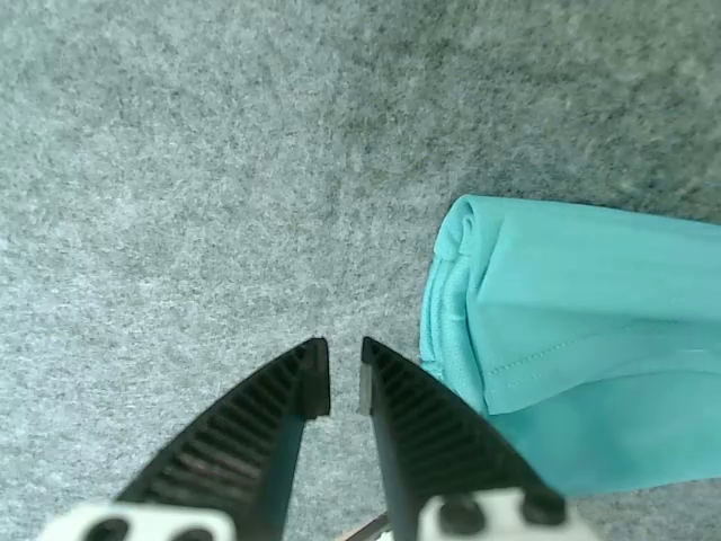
The camera is separated from the teal shirt @ (586,339) by 18.8 cm.
Relative to the camera, pixel (52,282) sits at a depth of 17.6 cm.
A straight line from the teal shirt @ (586,339) to pixel (336,232) would be 10.0 cm long.
As the crow flies, pixel (52,282) to pixel (69,380) is 4.5 cm.
Pixel (12,448) lies at a distance from pixel (284,151) of about 17.7 cm.
Between pixel (336,232) and pixel (12,448), the one that lies farther from the camera is pixel (12,448).
Going straight from pixel (134,145) to pixel (394,258) covers 9.0 cm.
The photo places pixel (134,145) at a depth of 15.4 cm.
